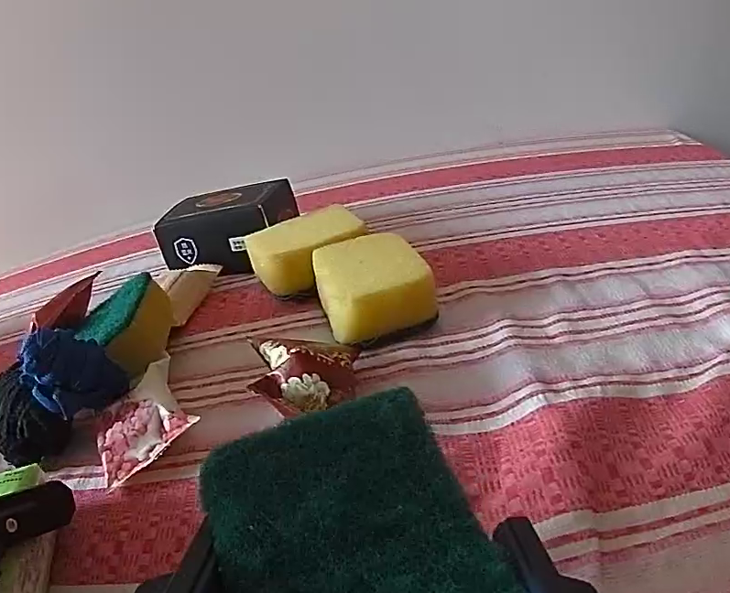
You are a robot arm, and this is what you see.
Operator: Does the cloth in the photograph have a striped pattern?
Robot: Yes, the cloth has red and white stripes.
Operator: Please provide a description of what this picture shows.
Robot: The picture shows several yellow and green sponges, a black box, small packets and other small items on a red and white striped cloth, with a gripper at the bottom edge.
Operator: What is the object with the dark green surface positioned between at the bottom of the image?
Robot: The two black gripper jaws
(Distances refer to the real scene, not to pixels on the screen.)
Operator: how far apart point <194, 570> and point <147, 342>
Robot: about 19.6 centimeters
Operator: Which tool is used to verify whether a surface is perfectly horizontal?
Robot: A spirit level
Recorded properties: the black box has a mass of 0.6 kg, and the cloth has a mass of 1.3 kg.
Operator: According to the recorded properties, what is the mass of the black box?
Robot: The mass of the black box is 0.6 kg.
Operator: Is the distance from the camera to point <663, 407> greater than the distance to the sponge at <357, 566>? Reply YES or NO.
Robot: YES
Operator: Which one is closer up, point <207, 252> or point <708, 431>?
Robot: point <708, 431>
Operator: In three-dimensional space, how far apart are the sponge at <357, 566> and point <207, 252>?
Robot: about 31.8 centimeters
